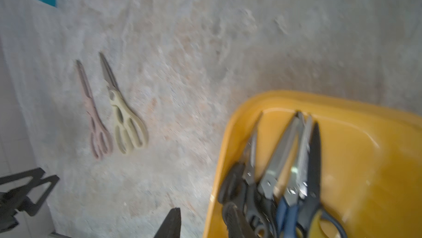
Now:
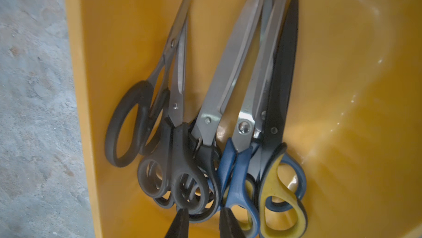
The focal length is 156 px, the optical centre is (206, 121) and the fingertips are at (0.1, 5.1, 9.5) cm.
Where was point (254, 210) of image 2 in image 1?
out of view
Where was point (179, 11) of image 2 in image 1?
[253, 128]
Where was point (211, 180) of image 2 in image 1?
[271, 224]
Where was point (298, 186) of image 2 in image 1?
out of view
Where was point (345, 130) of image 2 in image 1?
[369, 200]
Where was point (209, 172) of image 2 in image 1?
[270, 217]
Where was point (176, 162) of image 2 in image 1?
[249, 207]
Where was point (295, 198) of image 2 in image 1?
out of view
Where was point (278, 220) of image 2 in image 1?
out of view
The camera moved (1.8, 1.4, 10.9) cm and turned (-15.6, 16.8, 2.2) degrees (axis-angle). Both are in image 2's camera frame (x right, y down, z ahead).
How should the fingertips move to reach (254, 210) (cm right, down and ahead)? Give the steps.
Same point in image 1: out of view, so can't triangulate
Depth: about 12.2 cm
Right of the camera: about 3.8 cm
Down from the camera: about 6.5 cm
Offset = (right, down, depth) - fingertips = (3.8, 6.5, 12.2) - (0.1, 5.1, 9.5) = (3.7, 1.4, 2.7) cm
Between the fingers? no
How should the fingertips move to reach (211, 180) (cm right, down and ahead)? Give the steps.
Same point in image 1: (271, 224)
Lens distortion: small, but non-square pixels can throw off triangulation
Depth: about 11.9 cm
Right of the camera: about 0.4 cm
Down from the camera: about 4.2 cm
Offset = (right, down, depth) - fingertips = (0.4, 4.2, 11.9) - (0.1, 5.1, 9.5) = (0.3, -0.9, 2.4) cm
Between the fingers? no
